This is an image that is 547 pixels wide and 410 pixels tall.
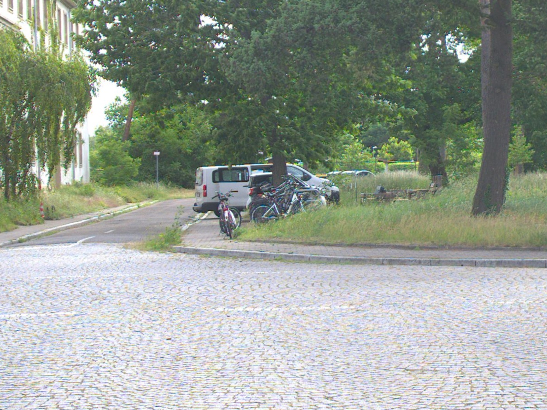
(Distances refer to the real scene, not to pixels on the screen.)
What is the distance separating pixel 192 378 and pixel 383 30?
19518mm

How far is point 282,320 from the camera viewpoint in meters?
16.1

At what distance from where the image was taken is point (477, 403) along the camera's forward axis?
33.5ft

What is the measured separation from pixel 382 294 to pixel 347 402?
327 inches

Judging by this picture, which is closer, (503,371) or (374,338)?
(503,371)

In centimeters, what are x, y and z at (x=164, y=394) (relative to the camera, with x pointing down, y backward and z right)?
(128, -1082, -75)

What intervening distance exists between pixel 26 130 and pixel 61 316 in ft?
138

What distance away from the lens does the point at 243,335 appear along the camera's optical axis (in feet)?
47.8

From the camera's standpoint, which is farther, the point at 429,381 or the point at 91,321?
the point at 91,321

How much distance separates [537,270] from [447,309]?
20.2 feet

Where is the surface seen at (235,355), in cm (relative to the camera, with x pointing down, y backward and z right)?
(123, -1295, -31)

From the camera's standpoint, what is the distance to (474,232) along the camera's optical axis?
94.9 ft

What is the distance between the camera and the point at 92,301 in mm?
18767

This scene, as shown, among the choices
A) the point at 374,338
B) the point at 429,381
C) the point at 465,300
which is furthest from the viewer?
the point at 465,300

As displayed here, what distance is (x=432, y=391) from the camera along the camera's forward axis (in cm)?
1070

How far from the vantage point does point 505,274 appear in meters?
21.3

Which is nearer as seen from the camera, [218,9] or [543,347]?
[543,347]

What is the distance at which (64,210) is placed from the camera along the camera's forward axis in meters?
56.8

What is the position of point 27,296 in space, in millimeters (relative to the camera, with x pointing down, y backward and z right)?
(1119, -19498, -3026)

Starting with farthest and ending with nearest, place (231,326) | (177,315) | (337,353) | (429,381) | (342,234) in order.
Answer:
1. (342,234)
2. (177,315)
3. (231,326)
4. (337,353)
5. (429,381)

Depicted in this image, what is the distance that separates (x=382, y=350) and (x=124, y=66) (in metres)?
34.8

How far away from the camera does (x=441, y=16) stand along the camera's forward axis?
116 ft

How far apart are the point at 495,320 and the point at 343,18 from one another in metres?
15.4
